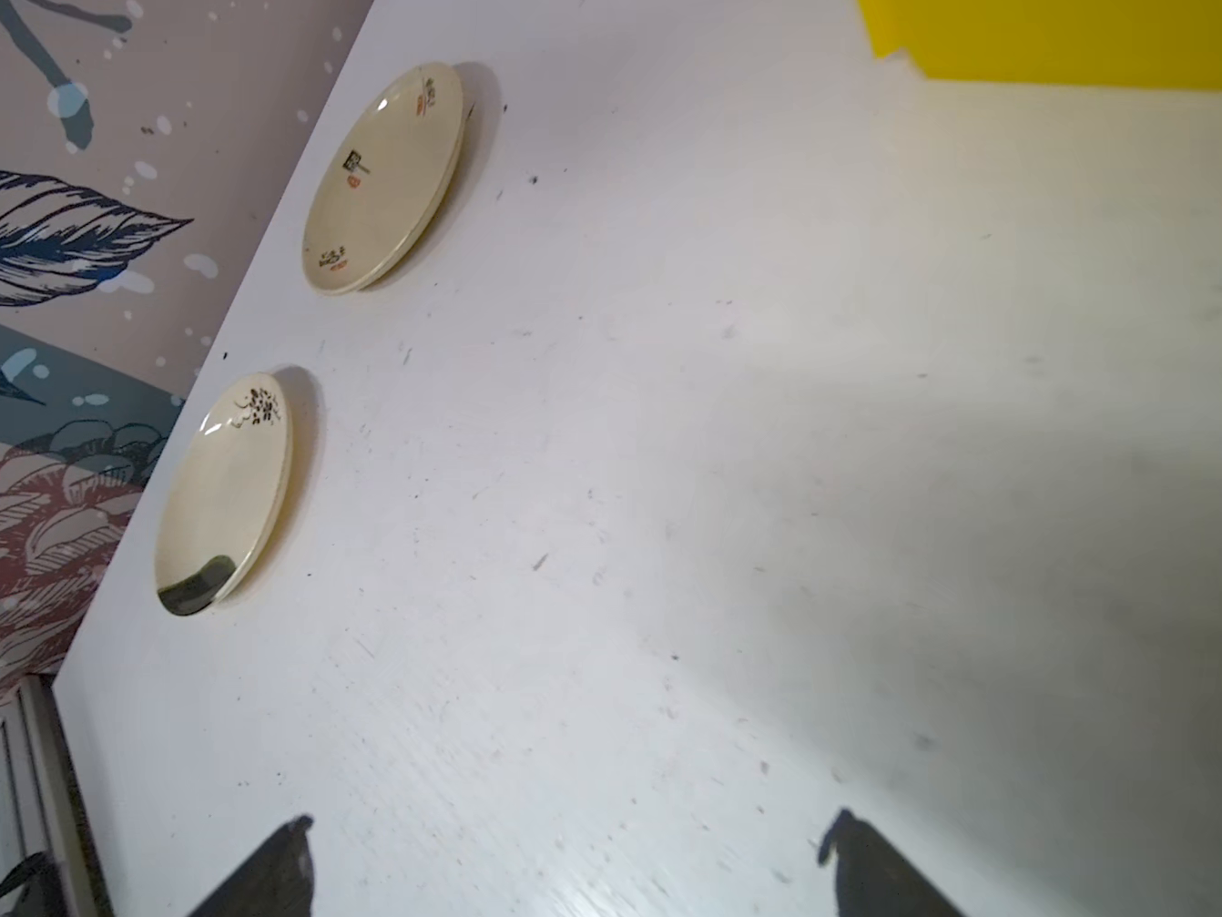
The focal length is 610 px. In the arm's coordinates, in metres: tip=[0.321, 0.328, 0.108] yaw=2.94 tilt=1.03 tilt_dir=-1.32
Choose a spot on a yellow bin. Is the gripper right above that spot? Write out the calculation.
Yellow bin: pixel (1182, 26)
Spot straight below the gripper: (781, 834)
Gap right in the image ≈ 0.126 m
Gap up in the image ≈ 0.164 m
Image right, in the arm's axes = (cos(yaw), sin(yaw)) = (cos(2.94), sin(2.94)) = (-0.980, 0.200)
Image up, in the arm's axes = (-sin(yaw), cos(yaw)) = (-0.200, -0.980)
Move = gap right × image right + gap up × image up = 0.126 × (-0.980, 0.200) + 0.164 × (-0.200, -0.980) = (-0.156, -0.136) m
New position = tip + move = (0.321, 0.328) + (-0.156, -0.136) = (0.165, 0.192) m
Length of the move = √((-0.156)² + (-0.136)²) = 0.207 m
Lined up (within 0.02 m)? 0.207 ≥ 0.02, so no
